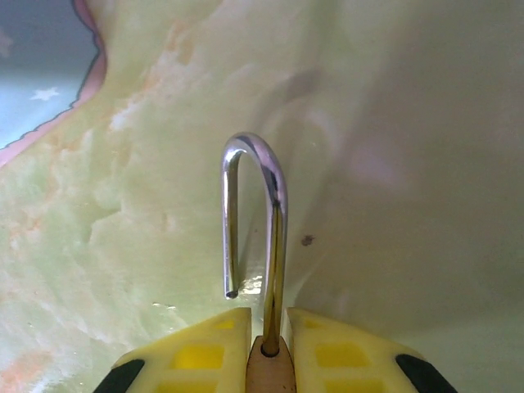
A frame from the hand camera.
| vertical aim offset for the padlock at <274, 246>, gripper frame | up: 1.2 in |
